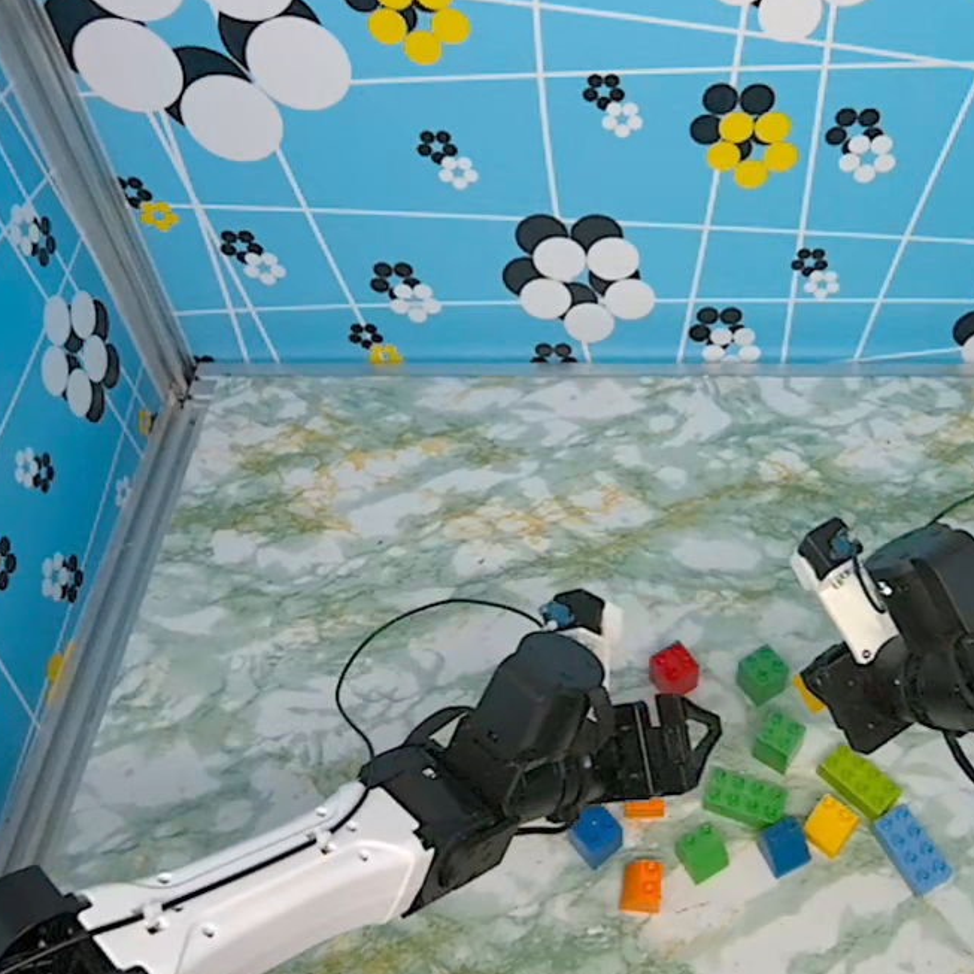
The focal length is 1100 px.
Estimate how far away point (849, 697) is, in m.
0.73
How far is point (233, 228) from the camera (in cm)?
114.0
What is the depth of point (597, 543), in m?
1.08
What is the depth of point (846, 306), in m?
1.21
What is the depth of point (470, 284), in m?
1.19
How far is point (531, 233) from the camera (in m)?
1.14
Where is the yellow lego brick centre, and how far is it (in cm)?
(831, 825), 88.2 cm
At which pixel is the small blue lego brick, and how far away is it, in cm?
(785, 849), 88.3 cm
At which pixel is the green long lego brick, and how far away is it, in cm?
(736, 795), 90.1 cm
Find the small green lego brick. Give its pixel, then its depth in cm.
(703, 849), 87.2 cm
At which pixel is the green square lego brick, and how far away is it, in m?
(762, 671), 0.954 m
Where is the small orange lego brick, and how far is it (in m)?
(642, 889), 0.846 m
